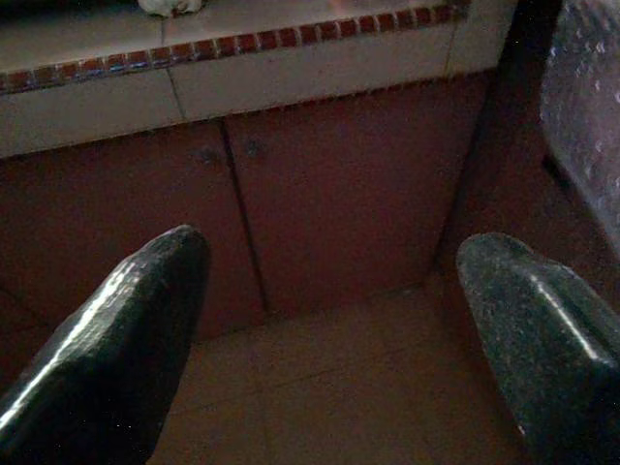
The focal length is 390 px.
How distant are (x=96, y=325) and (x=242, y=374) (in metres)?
0.837

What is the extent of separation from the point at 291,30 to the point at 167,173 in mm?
223

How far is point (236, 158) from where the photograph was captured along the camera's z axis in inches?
18.86

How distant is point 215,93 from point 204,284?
1.036 feet

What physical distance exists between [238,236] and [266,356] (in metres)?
0.365

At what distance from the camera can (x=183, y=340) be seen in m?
0.079

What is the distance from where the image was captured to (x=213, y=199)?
0.524 metres

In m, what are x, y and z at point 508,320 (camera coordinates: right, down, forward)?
(0.040, 0.019, 0.077)

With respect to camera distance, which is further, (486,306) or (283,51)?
(283,51)

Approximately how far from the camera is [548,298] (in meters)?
0.067

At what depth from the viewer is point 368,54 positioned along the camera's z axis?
387 mm

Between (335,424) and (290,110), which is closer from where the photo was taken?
(290,110)

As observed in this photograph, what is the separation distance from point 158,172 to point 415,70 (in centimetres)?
31.3

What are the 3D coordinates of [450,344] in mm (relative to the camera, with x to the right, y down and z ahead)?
(308, 252, 828)

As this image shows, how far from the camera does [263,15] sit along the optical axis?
0.374 m

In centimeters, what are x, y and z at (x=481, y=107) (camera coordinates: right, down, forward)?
(22.0, -14.9, 48.5)

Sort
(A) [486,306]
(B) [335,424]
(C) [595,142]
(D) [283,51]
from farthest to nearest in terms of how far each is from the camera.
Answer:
(B) [335,424]
(D) [283,51]
(C) [595,142]
(A) [486,306]

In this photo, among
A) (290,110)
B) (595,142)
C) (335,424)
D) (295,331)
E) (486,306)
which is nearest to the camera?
(486,306)

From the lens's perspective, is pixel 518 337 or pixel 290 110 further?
pixel 290 110

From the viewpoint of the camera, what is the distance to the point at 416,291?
0.922m

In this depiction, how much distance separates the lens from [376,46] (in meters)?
0.382

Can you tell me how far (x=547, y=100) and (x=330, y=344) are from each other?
0.663m

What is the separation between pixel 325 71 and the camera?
15.25 inches
